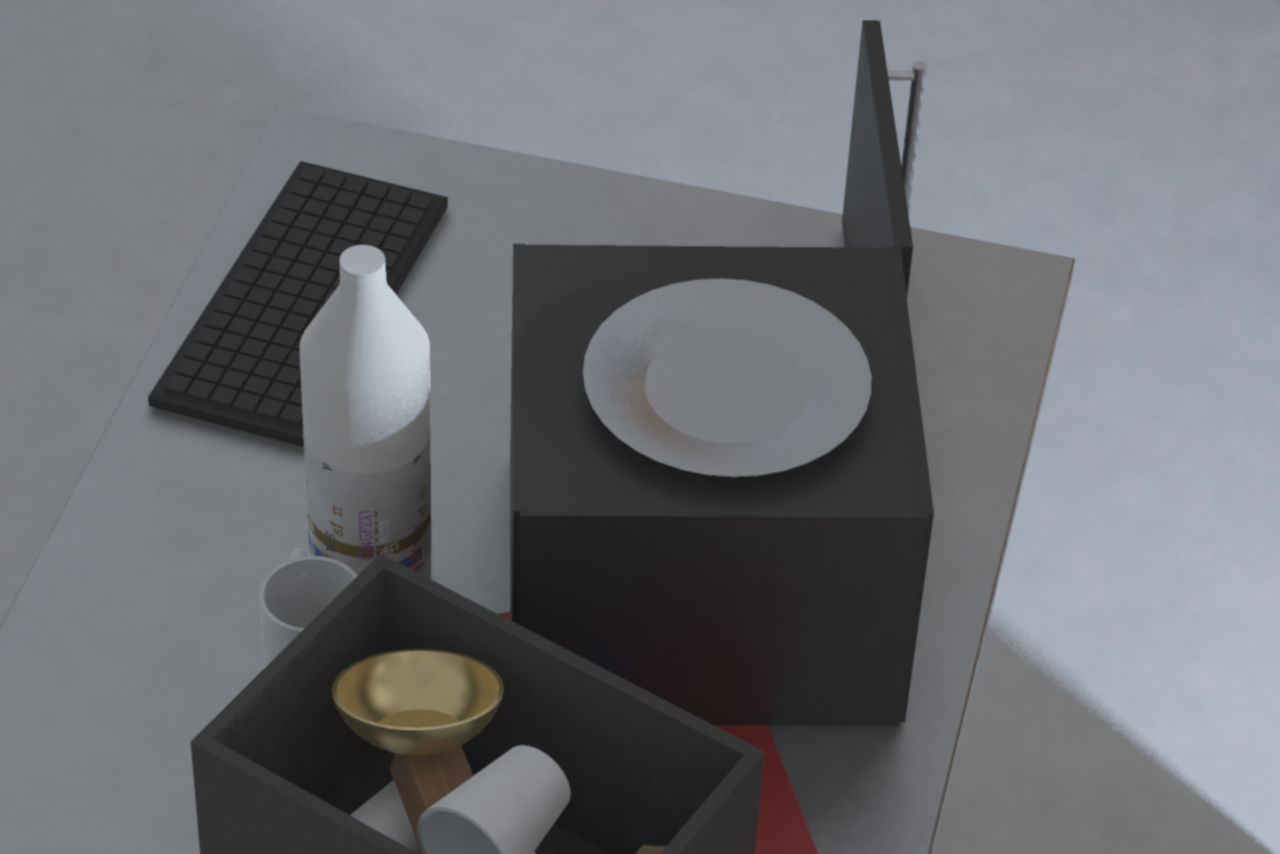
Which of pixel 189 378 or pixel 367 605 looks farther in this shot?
pixel 189 378

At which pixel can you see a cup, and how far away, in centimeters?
(498, 808), 208.0 centimeters

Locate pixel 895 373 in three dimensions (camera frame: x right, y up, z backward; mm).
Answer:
(176, 37, -2324)

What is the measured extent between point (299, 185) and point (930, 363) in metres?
0.54

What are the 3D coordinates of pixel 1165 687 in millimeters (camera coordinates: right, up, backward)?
(530, -263, -3406)

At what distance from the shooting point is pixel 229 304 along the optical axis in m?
2.64

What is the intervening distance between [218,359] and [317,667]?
45.5cm

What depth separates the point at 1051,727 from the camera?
3.36 metres

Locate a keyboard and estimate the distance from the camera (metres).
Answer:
(285, 293), 2.653 metres

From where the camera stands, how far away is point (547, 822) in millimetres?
2111

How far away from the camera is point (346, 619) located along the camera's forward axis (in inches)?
87.10

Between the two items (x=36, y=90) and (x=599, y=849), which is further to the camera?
(x=36, y=90)

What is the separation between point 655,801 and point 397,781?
17.0cm

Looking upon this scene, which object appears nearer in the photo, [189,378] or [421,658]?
[421,658]

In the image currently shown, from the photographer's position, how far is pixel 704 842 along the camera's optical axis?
2.10 m

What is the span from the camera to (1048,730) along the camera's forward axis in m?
3.36

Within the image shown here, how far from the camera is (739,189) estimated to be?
3.94 meters

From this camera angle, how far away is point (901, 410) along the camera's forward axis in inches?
90.45

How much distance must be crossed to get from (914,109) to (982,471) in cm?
29.4
